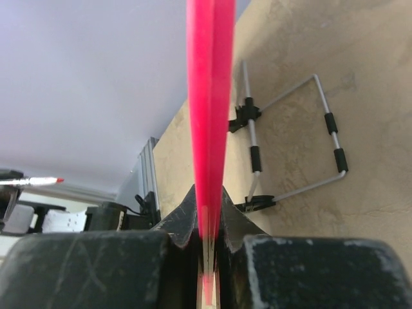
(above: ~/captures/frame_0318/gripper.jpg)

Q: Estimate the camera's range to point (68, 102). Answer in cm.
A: 63.7 centimeters.
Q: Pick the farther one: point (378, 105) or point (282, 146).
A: Point (282, 146).
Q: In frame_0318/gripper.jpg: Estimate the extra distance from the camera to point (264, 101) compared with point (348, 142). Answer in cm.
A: 13.5 centimeters.
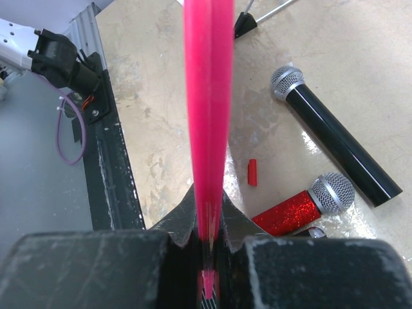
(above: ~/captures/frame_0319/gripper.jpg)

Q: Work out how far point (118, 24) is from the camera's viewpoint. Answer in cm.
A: 64.1 centimeters.
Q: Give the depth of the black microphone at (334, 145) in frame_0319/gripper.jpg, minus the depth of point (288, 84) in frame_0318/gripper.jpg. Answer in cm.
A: -5.0 centimeters.
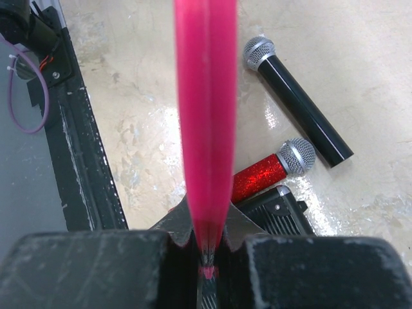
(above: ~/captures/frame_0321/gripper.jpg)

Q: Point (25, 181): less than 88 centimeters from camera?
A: Yes.
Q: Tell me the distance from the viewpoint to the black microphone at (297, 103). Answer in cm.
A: 36.1 centimeters.
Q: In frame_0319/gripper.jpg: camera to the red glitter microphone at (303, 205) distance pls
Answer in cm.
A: 31.3 centimeters.
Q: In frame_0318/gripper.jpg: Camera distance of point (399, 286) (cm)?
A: 3.2 centimeters.
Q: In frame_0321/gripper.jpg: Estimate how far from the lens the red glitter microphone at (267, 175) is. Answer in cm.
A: 35.0 centimeters.
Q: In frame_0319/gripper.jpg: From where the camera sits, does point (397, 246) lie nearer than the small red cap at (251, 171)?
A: Yes.
